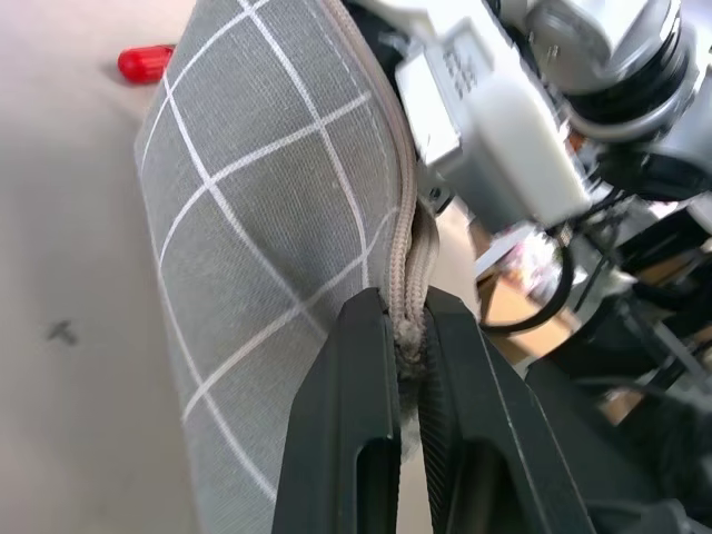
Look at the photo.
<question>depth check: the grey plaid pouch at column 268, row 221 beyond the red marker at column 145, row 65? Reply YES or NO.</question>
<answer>NO.</answer>
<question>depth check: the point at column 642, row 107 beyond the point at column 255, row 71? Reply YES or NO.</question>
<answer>YES.</answer>
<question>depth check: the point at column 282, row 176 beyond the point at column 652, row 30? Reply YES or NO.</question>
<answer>NO.</answer>
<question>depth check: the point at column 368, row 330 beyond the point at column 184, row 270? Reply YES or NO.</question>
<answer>NO.</answer>
